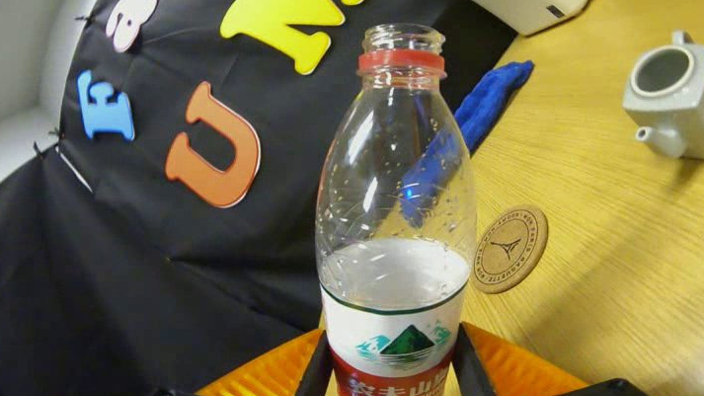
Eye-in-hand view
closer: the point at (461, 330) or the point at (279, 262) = point at (461, 330)
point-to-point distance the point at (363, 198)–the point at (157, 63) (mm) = 791
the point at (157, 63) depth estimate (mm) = 595
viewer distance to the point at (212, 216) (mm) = 685
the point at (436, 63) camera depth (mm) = 93
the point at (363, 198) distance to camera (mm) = 92
